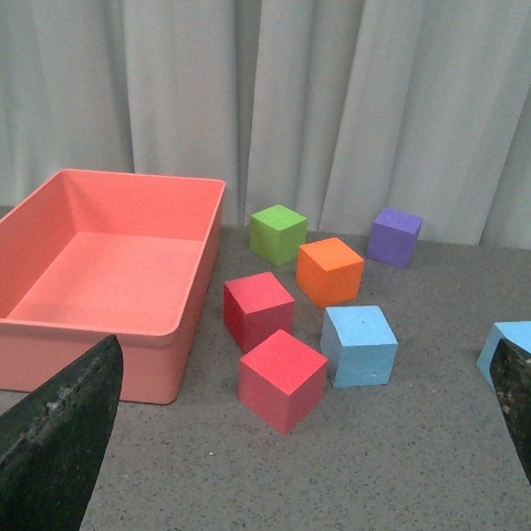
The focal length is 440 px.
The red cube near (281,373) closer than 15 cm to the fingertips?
no
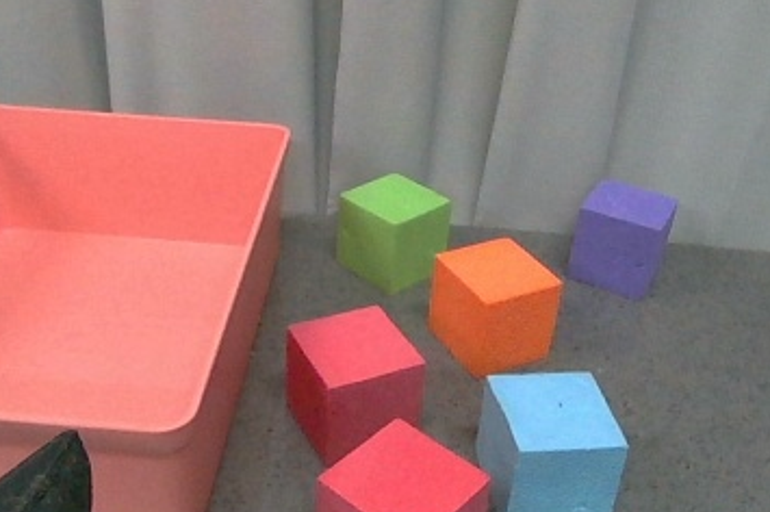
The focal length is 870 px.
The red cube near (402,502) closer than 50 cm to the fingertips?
yes
